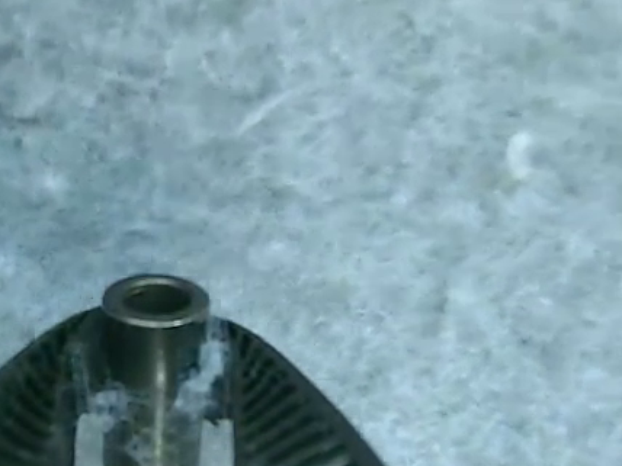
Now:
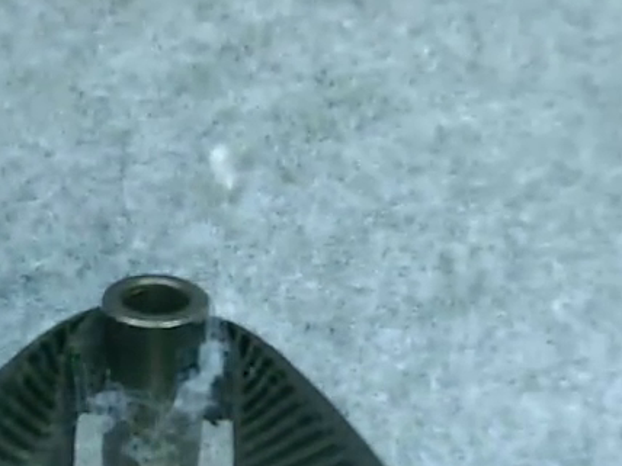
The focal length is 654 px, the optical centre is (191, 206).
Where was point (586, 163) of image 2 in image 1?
out of view
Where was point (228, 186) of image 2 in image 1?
[511, 176]
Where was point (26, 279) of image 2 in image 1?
[270, 192]
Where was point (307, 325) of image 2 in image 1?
[528, 339]
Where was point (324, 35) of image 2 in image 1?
out of view
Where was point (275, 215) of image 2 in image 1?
[544, 222]
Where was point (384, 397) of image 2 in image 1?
[569, 430]
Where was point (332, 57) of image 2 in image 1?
out of view
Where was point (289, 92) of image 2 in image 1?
[612, 105]
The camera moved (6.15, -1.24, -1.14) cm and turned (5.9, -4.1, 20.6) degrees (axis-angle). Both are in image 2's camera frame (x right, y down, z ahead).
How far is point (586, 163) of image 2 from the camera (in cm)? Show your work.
Same point in image 1: out of view, so can't triangulate
Estimated depth ≈ 13.5 cm
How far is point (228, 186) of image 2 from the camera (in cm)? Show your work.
Same point in image 1: (511, 176)
Lens distortion: small
With the camera's turn undone = (511, 176) rotated by (-5.9, 4.1, -20.6) degrees = (547, 120)
Disparity in x = 547 − 228 = 319 px
Pixels from centre = 547 − 191 = 356 px
Depth = (focal length × move right − pixels from centre × move ahead) ÷ disparity = (654 × 6.15 − 356 × (-1.14)) ÷ 319 = (4022.1 − (-405.84)) ÷ 319 = 4427.94 ÷ 319 = 13.9 cm
